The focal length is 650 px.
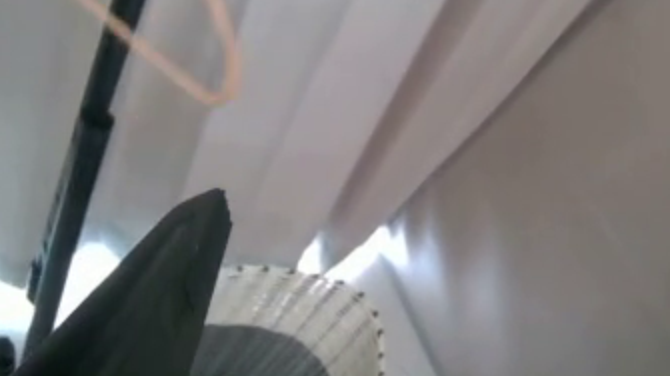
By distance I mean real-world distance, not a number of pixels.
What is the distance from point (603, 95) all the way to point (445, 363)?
0.718 meters

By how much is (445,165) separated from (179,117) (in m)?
0.758

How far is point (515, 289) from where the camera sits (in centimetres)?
138.6

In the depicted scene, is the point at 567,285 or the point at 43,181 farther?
the point at 567,285

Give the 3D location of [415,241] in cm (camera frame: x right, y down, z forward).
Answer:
(20.8, 13.4, 163.9)

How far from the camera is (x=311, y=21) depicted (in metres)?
0.938

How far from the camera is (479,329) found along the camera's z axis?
145.6 centimetres

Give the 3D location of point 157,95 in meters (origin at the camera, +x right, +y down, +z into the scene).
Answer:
(-0.253, -0.134, 0.986)

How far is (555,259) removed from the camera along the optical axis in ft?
4.309

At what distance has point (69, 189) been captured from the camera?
24.24 inches

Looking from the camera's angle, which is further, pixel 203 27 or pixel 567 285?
pixel 567 285

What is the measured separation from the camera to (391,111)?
1.161 metres

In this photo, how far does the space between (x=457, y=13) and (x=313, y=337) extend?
0.557m

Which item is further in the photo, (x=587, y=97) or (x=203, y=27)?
(x=587, y=97)

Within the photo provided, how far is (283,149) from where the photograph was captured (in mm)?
1121

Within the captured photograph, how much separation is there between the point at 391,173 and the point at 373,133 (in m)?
0.194

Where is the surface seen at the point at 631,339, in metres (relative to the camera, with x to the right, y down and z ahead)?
(0.564, 0.287, 1.161)

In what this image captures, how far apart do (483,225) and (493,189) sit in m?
0.087

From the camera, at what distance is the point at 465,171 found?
1.534 metres

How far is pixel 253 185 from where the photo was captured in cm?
117.2

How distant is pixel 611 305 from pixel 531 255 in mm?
215
